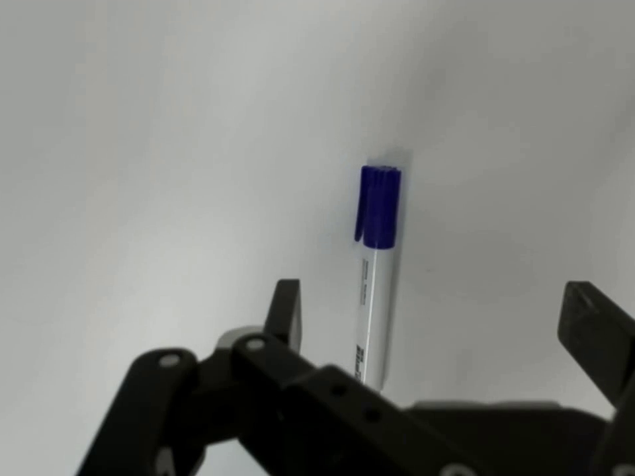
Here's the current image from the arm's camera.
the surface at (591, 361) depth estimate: 13.7 cm
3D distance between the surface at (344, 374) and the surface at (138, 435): 3.9 cm
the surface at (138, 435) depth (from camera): 8.8 cm
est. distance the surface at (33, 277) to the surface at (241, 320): 11.3 cm
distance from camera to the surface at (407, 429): 7.9 cm
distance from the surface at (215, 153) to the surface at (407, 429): 18.7 cm
